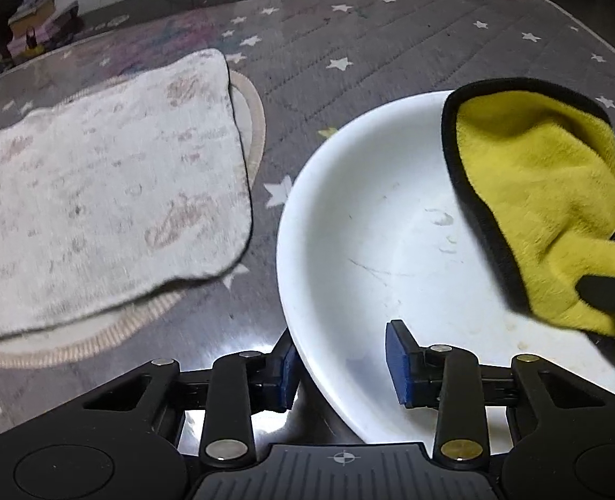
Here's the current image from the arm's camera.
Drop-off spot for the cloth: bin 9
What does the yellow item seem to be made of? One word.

Fabric

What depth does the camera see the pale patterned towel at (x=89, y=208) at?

roughly 25.1 centimetres

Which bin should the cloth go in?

Bin 9

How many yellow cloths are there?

Just one

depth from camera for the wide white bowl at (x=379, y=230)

roughly 20.1 centimetres

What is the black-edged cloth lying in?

It is lying in the white bowl.

